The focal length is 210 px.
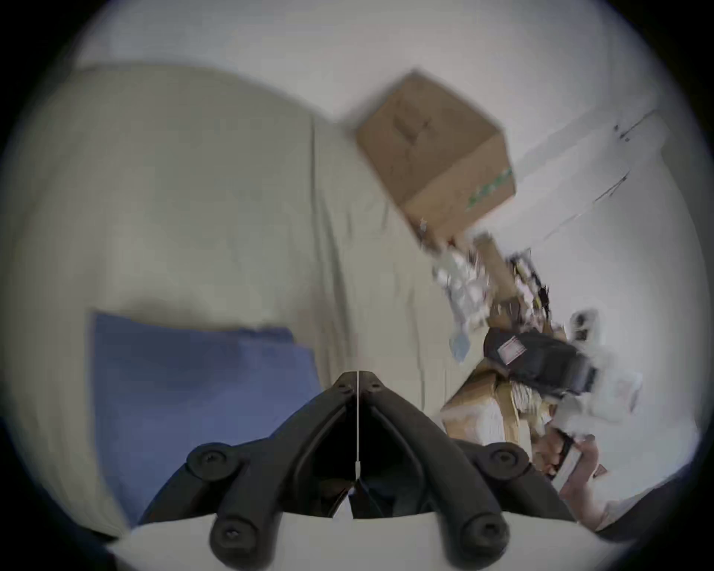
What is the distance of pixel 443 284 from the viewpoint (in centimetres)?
69.4

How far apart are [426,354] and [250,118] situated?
2.293 ft

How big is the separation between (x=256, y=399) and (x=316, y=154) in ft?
1.903

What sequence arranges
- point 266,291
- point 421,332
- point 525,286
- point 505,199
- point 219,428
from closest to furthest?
point 219,428
point 266,291
point 421,332
point 505,199
point 525,286

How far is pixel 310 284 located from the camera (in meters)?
0.292

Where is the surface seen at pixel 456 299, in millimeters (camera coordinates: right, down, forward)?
(344, 45, 686)

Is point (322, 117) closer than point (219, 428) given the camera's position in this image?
No

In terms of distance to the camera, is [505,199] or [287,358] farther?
[505,199]

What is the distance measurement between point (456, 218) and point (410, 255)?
50.2 cm

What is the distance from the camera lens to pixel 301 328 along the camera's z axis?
25.0 cm

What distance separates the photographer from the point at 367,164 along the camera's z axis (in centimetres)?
79.1

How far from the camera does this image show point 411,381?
34.3 centimetres

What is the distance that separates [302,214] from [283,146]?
231mm

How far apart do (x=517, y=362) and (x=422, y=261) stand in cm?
53.7

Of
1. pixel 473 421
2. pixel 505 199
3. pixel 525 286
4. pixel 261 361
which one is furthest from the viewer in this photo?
pixel 525 286

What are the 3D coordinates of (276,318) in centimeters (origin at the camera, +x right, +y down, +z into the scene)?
(-9.4, 3.7, 23.2)

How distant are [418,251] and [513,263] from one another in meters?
2.059

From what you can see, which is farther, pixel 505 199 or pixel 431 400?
pixel 505 199

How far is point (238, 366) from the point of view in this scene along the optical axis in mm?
175

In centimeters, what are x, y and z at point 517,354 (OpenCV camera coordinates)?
(14.1, 6.0, 14.6)

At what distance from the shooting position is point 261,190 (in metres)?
0.303

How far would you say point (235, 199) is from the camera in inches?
10.20

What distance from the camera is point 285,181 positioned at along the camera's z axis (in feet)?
1.172
